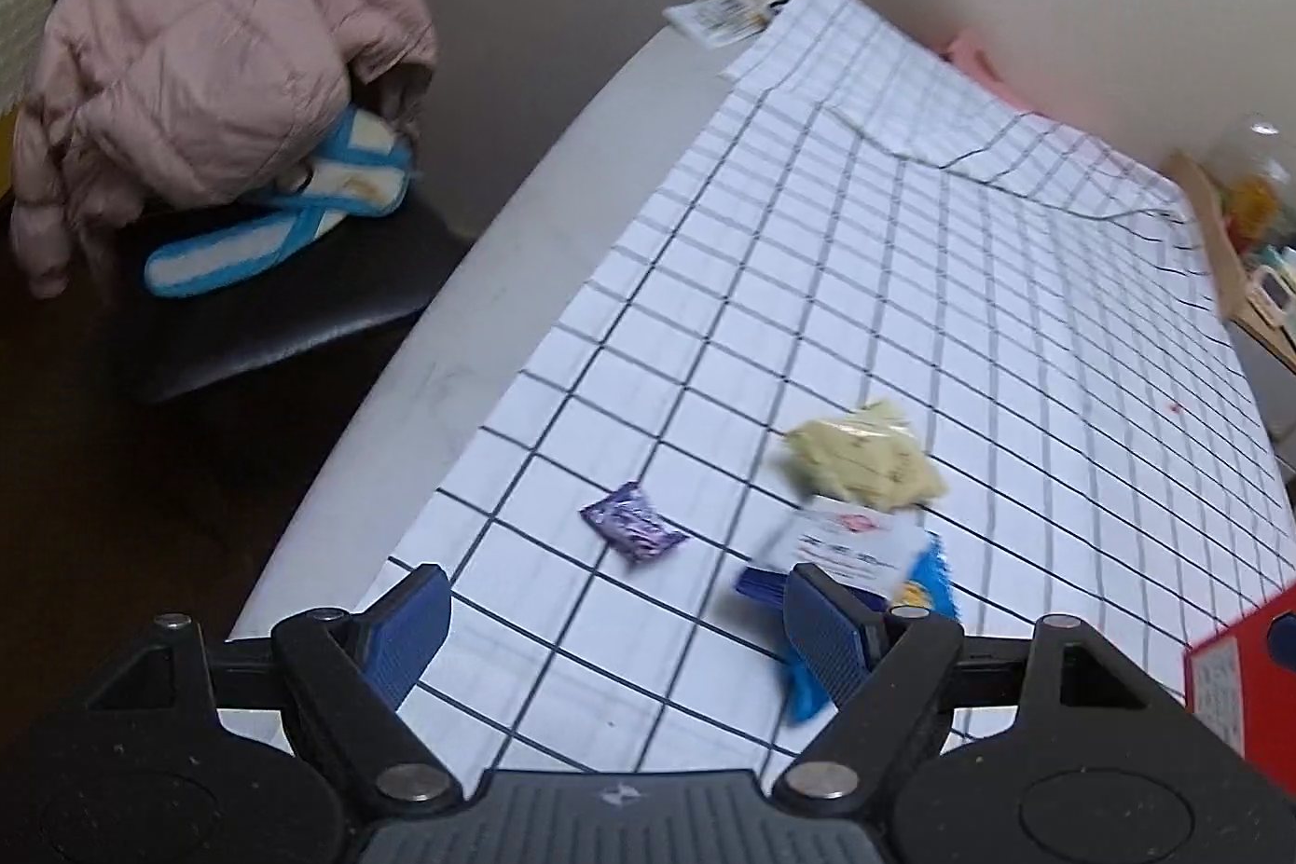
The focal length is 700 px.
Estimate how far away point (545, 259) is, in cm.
39.0
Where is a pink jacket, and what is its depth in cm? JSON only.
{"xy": [225, 59], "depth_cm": 60.1}
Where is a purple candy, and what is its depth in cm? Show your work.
Location: (634, 525)
Endpoints: (606, 496), (660, 556)
Size in pixels = √((660 - 606)² + (556 - 496)²) = 81 px
True size ≈ 3.5 cm
Depth = focal length × true size / size in pixels = 700 × 3.5 / 81 = 30.2 cm
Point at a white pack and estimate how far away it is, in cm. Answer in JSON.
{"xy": [849, 548], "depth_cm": 27.1}
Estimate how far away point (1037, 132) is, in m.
0.722
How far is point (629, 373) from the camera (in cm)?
35.1
